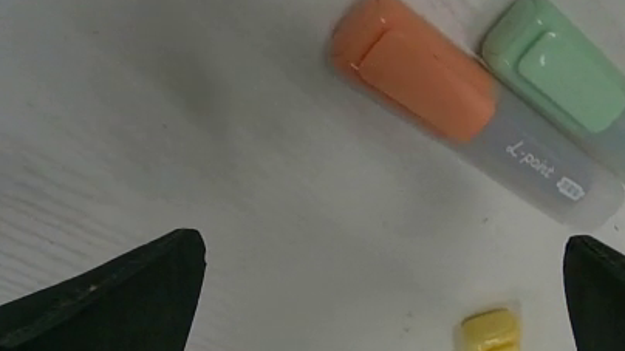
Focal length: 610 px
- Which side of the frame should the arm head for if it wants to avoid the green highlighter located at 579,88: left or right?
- left
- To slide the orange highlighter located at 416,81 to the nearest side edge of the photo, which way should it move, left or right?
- right
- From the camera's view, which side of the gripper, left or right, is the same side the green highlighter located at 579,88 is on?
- right
